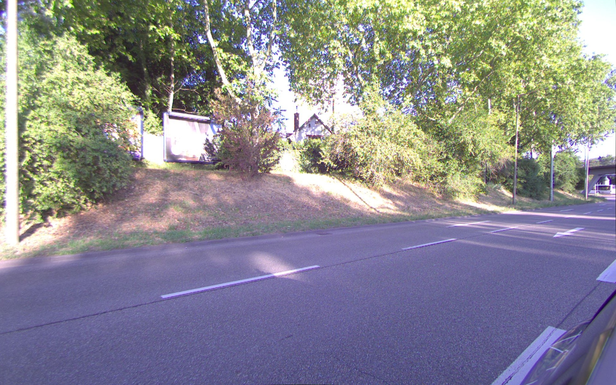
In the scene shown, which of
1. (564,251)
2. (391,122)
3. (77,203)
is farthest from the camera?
(391,122)

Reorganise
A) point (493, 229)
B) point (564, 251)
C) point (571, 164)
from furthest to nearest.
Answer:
1. point (571, 164)
2. point (493, 229)
3. point (564, 251)

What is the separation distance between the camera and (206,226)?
34.6 feet

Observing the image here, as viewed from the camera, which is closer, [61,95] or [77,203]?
[61,95]

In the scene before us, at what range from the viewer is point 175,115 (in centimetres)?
1928

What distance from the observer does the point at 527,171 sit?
3800cm

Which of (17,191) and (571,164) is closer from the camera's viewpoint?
(17,191)

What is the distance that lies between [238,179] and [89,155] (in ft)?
24.4

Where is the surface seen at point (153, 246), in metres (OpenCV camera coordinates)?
(-3.74, 1.38, 7.91)

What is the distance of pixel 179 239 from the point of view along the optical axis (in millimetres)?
8540

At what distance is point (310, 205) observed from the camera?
608 inches

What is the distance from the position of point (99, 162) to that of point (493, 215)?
65.3 feet

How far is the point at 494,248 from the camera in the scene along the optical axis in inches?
325

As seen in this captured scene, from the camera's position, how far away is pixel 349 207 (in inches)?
658

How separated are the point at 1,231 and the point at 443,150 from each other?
2771 cm

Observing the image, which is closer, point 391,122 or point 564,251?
point 564,251

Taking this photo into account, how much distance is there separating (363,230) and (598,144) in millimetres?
72024

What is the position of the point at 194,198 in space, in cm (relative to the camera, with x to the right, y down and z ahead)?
(-448, 38, 1311)

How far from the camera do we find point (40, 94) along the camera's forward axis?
869cm

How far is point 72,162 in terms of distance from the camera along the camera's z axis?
8.82m

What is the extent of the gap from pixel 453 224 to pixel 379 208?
429 centimetres

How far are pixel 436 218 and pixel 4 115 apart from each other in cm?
1724

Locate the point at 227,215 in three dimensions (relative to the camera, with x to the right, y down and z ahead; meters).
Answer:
(-2.95, 0.99, 12.39)
